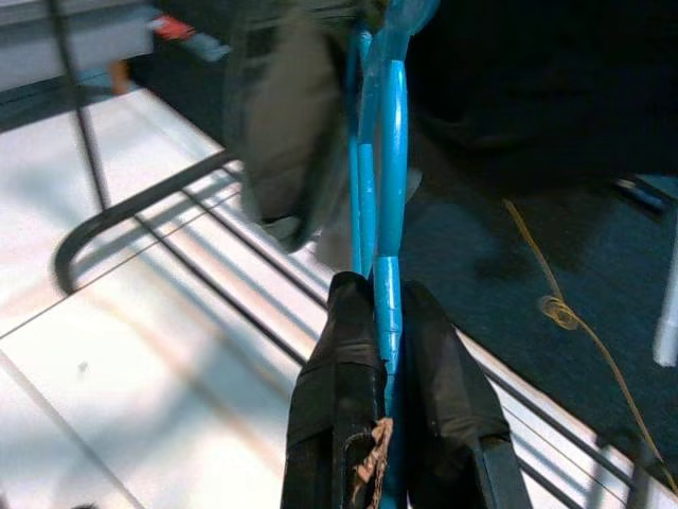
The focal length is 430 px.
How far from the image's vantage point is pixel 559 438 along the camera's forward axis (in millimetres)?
791

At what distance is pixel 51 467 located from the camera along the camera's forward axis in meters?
0.598

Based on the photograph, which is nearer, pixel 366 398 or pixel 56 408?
pixel 366 398

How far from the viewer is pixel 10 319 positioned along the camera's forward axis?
0.706 metres

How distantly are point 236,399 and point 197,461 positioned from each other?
0.353 ft

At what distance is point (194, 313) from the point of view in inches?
30.84

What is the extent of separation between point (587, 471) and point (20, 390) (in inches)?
37.67

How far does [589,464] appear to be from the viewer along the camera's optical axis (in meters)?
0.771

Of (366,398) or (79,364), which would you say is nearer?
(366,398)

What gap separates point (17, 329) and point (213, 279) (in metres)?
0.322

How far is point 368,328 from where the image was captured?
0.248ft

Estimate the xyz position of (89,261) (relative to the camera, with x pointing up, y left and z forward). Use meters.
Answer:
(-0.019, 0.471, 0.798)

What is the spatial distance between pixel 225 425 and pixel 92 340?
0.268 m

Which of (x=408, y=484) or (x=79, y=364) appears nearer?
(x=408, y=484)

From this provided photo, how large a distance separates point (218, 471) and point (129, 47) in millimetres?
849

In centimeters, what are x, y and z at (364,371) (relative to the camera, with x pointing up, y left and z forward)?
(-1.9, -0.4, 6.7)

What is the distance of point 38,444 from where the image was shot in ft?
2.004

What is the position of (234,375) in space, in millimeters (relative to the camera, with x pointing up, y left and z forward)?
(-214, 181, 731)

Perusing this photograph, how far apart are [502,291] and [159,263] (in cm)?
72.7

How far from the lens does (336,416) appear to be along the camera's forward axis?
2.40 inches

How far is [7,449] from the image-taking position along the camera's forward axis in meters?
0.600
